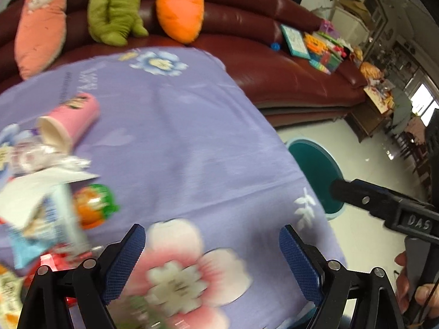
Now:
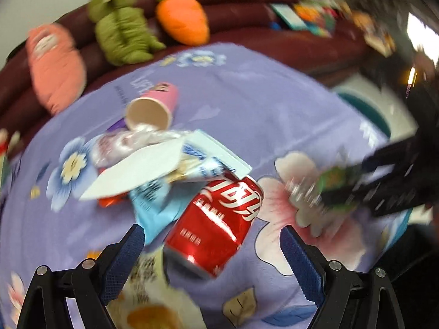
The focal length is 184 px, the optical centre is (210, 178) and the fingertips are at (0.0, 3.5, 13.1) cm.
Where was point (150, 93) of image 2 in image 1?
[60, 109]
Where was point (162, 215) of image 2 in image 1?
[32, 248]
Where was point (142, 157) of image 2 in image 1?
[20, 194]
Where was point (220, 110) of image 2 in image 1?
[133, 138]
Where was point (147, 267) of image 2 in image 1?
[10, 291]
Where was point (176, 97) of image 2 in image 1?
[93, 113]
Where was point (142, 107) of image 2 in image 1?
[47, 125]
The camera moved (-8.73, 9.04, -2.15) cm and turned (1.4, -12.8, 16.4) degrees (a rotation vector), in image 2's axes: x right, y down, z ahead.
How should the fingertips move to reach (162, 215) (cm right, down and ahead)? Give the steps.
Same point in image 1: (32, 248)
Lens distortion: too large to triangulate
Depth ≈ 16.7 cm
Right of the camera = (x − centre x) × depth / focal length = (162 − 210) × 16.7 / 184 = -4.4 cm
Down from the camera = (y − centre y) × depth / focal length = (215 − 178) × 16.7 / 184 = 3.4 cm
Offset = (right, down, depth) − fingertips = (-4.4, 3.4, 16.7) − (0.0, 3.5, 13.1) = (-4.4, -0.1, 3.6) cm
Would closing now pinch that exact spot? no
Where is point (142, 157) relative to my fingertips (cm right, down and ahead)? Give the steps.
Same point in image 1: (20, 194)
Lens distortion: too large to triangulate
Depth ≈ 18.5 cm
Right of the camera ≈ -7.2 cm
Down from the camera ≈ -2.3 cm
Offset = (right, down, depth) − fingertips = (-7.2, -2.3, 18.5) − (0.0, 3.5, 13.1) = (-7.2, -5.8, 5.4) cm
Would closing now pinch that exact spot? no
